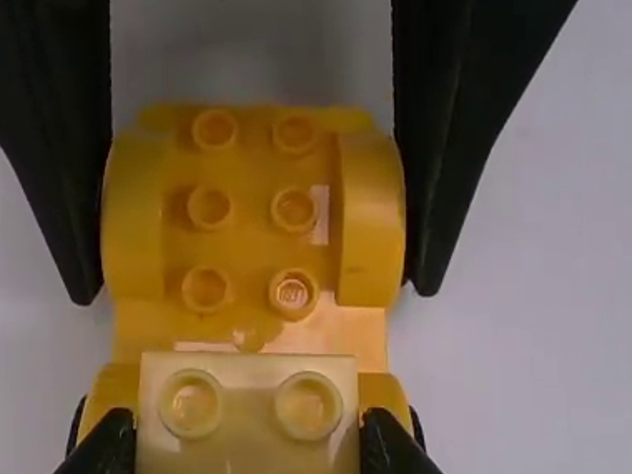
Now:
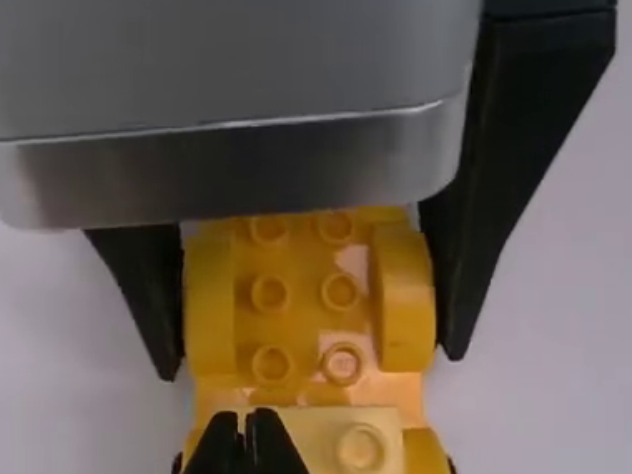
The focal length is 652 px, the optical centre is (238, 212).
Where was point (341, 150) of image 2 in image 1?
moved
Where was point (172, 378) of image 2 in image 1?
[88, 301]
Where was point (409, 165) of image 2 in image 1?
moved
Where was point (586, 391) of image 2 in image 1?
[573, 339]
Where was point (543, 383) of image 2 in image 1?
[524, 328]
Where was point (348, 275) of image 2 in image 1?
[304, 190]
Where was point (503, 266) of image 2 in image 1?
[485, 196]
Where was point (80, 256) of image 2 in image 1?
[2, 164]
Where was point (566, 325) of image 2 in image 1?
[554, 264]
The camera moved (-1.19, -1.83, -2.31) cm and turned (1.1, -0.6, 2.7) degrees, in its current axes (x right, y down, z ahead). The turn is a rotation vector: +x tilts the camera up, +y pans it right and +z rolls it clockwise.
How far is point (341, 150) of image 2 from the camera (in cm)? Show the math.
Match in image 1: it moved, so can't triangulate
Depth ≈ 5.8 cm
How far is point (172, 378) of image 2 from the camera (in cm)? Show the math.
Match in image 1: (88, 301)
Lens distortion: small
With the camera's turn undone = (88, 301) rotated by (-1.1, 0.6, -2.7) degrees = (99, 320)
Shift in x = 99 − 172 = -73 px
Pixels from centre = 99 − 238 = -139 px
Depth = (focal length × move right − pixels from centre × move ahead) ÷ shift = (652 × (-1.19) − (-139) × (-2.31)) ÷ (-73) = (-775.88 − 321.09) ÷ (-73) = -1096.97 ÷ (-73) = 15.0 cm
